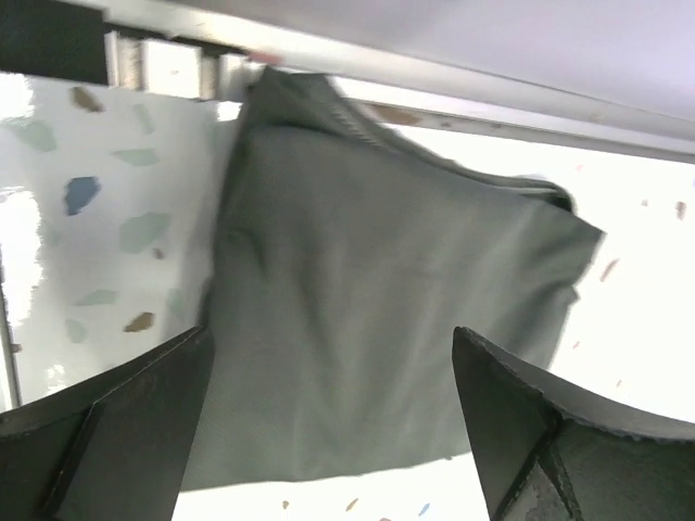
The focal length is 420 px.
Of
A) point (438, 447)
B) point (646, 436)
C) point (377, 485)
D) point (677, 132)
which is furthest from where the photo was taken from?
point (677, 132)

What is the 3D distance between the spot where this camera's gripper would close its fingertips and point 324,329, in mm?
52

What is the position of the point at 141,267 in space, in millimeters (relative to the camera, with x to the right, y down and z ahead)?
(-85, 1, 167)

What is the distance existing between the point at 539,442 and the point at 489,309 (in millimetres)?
183

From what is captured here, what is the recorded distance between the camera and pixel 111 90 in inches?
5.67

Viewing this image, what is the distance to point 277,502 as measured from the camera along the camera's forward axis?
0.245 metres

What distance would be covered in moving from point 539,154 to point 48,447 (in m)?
0.261

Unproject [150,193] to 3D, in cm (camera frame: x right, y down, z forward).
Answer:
(-7.8, -2.7, 16.0)

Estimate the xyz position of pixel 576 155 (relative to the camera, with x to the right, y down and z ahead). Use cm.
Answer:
(14.0, -6.9, 26.6)

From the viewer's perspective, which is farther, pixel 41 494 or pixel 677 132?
pixel 677 132

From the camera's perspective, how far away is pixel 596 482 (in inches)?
2.44

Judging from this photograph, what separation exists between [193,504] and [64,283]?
0.446 ft

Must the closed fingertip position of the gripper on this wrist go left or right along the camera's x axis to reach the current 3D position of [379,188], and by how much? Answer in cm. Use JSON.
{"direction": "right", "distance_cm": 2.0}

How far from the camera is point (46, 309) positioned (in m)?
0.156

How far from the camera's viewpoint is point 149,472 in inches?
3.92

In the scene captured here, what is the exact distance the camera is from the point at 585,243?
27.3cm

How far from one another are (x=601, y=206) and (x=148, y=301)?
0.292m

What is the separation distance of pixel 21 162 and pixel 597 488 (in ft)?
0.585

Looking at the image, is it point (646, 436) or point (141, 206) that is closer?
point (646, 436)

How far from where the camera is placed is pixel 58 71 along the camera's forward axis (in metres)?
0.142

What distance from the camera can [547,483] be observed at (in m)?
0.077

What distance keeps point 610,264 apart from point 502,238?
14.4cm

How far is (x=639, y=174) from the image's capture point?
0.304 metres

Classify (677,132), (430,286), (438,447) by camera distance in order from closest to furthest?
(430,286) → (438,447) → (677,132)

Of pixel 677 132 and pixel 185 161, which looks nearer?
pixel 185 161

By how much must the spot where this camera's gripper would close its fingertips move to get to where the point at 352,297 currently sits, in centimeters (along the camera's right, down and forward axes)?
(0.7, -0.8, 5.4)

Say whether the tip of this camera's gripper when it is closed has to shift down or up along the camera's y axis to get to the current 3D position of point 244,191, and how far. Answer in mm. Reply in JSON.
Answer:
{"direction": "up", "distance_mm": 53}
